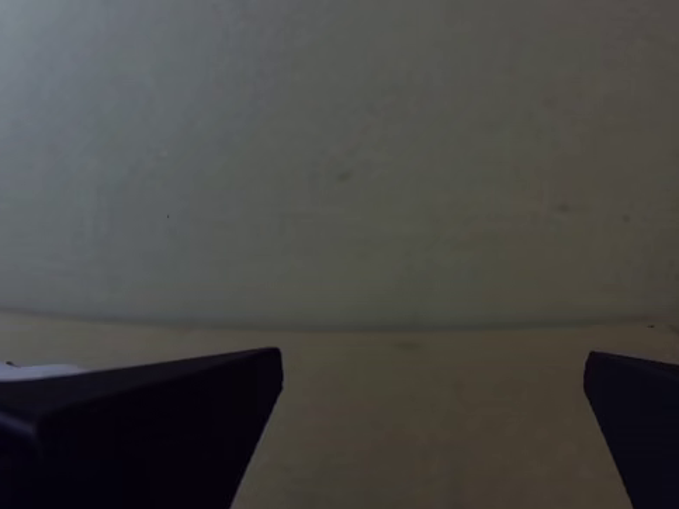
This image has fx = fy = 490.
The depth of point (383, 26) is 20.6 in.
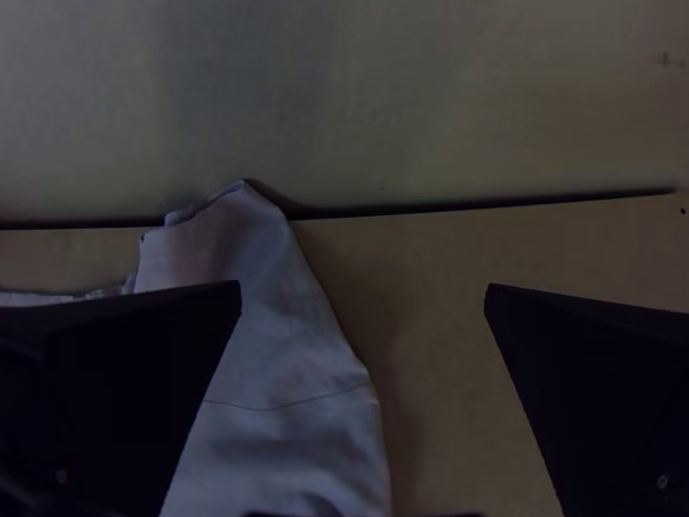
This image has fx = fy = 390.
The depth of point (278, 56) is 6.9 in.
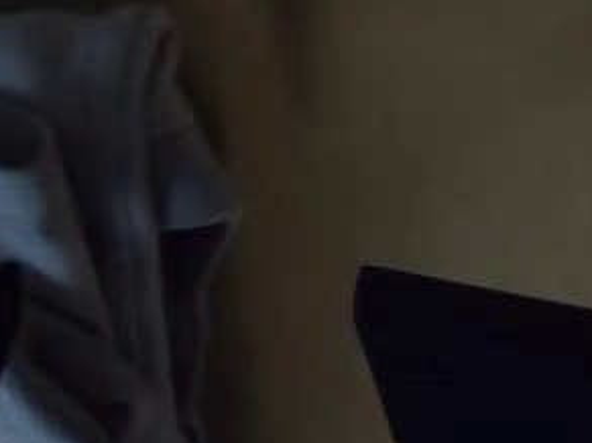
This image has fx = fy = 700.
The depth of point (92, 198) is 4.7 in.
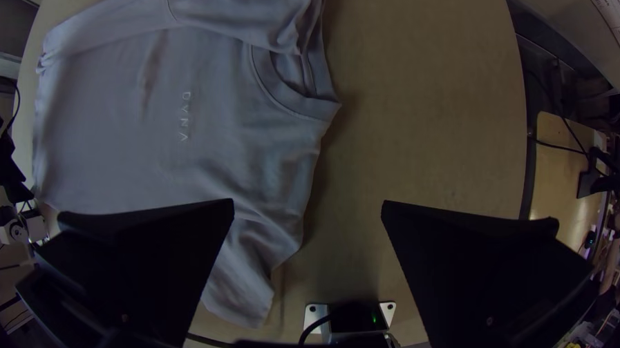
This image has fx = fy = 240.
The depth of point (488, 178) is 9.7 in.
